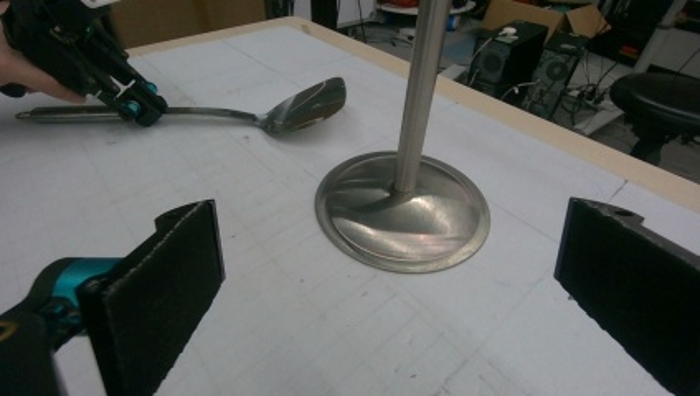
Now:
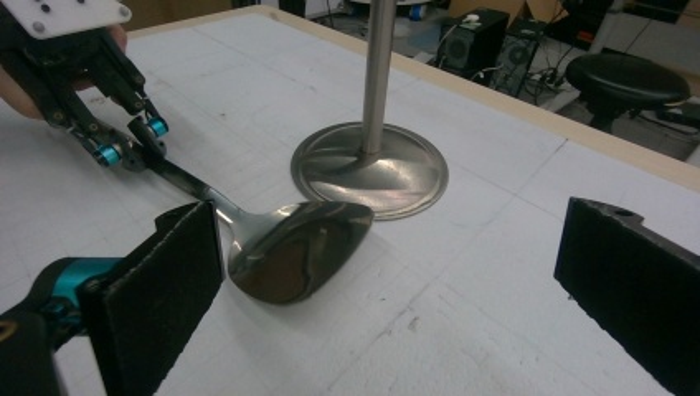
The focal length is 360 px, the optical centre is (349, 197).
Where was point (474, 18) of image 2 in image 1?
[511, 32]
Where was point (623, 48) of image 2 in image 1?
[675, 67]
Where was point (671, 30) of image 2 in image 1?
out of view
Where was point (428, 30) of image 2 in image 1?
[461, 41]
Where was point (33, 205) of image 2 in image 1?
[43, 233]
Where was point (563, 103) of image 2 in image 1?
[603, 122]
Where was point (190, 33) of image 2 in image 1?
[220, 46]
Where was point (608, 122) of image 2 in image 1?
[656, 148]
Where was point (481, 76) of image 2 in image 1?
[515, 91]
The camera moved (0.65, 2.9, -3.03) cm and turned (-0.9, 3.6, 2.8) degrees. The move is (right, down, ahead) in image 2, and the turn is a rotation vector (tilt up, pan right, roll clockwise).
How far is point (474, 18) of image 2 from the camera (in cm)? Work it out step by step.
Same point in image 1: (511, 32)
Lens distortion: small
With the camera's turn undone = (511, 32) rotated by (0.9, -3.6, -2.8) degrees = (477, 22)
Parallax in y = 22 − 18 = 4 px, too small to triangulate
Depth ≈ 159.7 cm
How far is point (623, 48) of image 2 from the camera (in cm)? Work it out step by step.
Same point in image 1: (675, 67)
Lens distortion: small
With the camera's turn undone = (675, 67) rotated by (0.9, -3.6, -2.8) degrees = (631, 53)
Parallax in x = 631 − 623 = 8 px, too small to triangulate
Depth ≈ 169.1 cm
